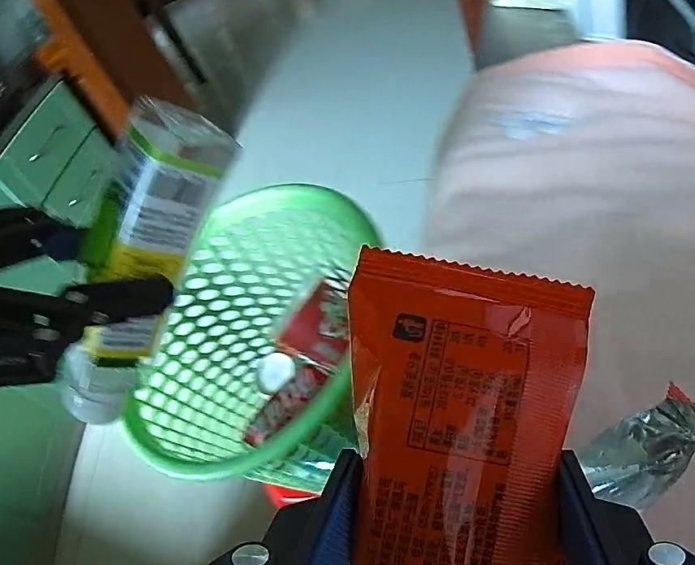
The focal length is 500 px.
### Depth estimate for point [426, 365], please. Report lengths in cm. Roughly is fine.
10 centimeters

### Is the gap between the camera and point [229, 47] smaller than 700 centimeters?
yes

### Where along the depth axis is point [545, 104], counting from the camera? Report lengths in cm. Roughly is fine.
29 centimeters

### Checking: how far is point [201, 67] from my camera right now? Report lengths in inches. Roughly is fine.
108 inches

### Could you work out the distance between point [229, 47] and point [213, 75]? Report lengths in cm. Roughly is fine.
34 centimeters

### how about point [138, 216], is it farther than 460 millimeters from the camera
no

